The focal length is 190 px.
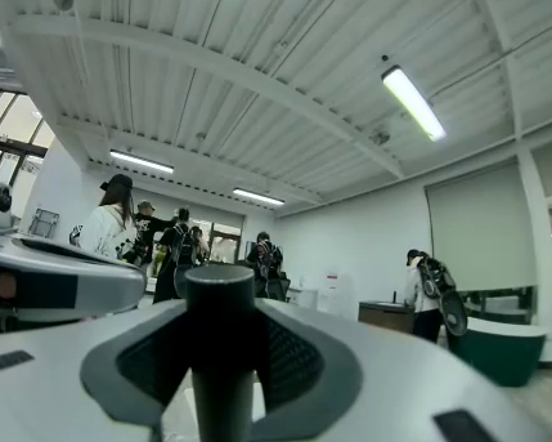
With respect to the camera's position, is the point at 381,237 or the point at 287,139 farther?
the point at 381,237

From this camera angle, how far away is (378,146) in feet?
8.83

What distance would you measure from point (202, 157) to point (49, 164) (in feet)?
13.49

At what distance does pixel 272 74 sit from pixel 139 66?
142.2cm

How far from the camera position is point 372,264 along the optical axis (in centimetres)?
354.8

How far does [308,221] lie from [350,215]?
121.8 cm

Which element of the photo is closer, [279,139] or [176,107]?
[176,107]

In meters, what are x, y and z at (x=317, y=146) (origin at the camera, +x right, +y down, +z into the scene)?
(0.646, -1.094, 2.844)

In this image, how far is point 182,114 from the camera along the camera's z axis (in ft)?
6.96

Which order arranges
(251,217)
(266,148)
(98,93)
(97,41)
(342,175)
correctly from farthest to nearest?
(251,217) → (342,175) → (266,148) → (98,93) → (97,41)

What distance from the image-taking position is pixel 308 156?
313.9cm

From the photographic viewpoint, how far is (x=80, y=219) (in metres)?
3.02

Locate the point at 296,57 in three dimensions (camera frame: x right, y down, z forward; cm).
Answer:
(27.0, -146.1, 146.7)

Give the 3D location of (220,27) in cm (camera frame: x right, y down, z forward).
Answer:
(-35.8, -161.7, 114.1)

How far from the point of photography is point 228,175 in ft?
11.83

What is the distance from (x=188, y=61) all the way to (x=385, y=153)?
112.53 inches

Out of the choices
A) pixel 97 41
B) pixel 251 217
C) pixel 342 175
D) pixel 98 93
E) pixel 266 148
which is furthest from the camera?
pixel 251 217

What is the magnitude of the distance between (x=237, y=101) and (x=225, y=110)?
8.56 inches

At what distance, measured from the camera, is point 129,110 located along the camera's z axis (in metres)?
1.92

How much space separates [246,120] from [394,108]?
5.957ft

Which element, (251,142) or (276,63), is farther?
(251,142)

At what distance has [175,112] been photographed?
2.09m

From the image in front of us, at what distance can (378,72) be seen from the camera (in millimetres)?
1577
